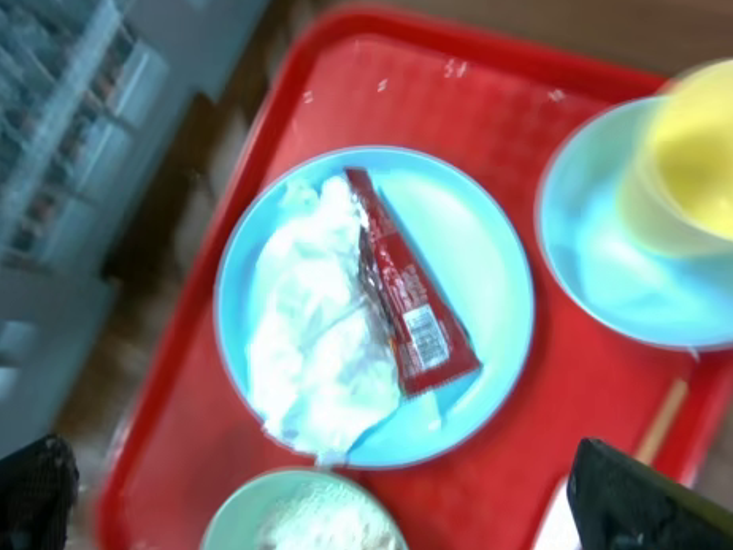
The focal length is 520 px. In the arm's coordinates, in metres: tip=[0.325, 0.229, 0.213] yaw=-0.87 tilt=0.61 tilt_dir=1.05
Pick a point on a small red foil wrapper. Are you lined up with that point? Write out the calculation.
Small red foil wrapper: at (430, 344)
Going straight down, the gripper lands at: (408, 383)
Offset right in the picture ≈ 0.013 m
Offset up in the picture ≈ 0.022 m
Picture right, in the arm's axes = (cos(yaw), sin(yaw)) = (cos(-0.87), sin(-0.87)) = (0.645, -0.764)
Picture up, in the arm's axes = (-sin(yaw), cos(yaw)) = (0.764, 0.645)
Move = offset right × picture right + offset up × picture up = 0.013 × (0.645, -0.764) + 0.022 × (0.764, 0.645) = (0.025, 0.004) m
Target = tip + move = (0.325, 0.229) + (0.025, 0.004) = (0.350, 0.233) m
Distance to move = √(0.025² + 0.004²) = 0.025 m
Lined up (within 0.02 m)? 0.025 ≥ 0.02, so no
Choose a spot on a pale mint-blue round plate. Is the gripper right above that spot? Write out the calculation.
Pale mint-blue round plate: at (456, 225)
Going straight down, the gripper lands at: (408, 383)
Offset right in the picture ≈ 0.029 m
Offset up in the picture ≈ 0.093 m
Picture right, in the arm's axes = (cos(yaw), sin(yaw)) = (cos(-0.87), sin(-0.87)) = (0.645, -0.764)
Picture up, in the arm's axes = (-sin(yaw), cos(yaw)) = (0.764, 0.645)
Move = offset right × picture right + offset up × picture up = 0.029 × (0.645, -0.764) + 0.093 × (0.764, 0.645) = (0.090, 0.038) m
Target = tip + move = (0.325, 0.229) + (0.090, 0.038) = (0.415, 0.267) m
Distance to move = √(0.090² + 0.038²) = 0.098 m
Lined up (within 0.02 m)? 0.098 ≥ 0.02, so no
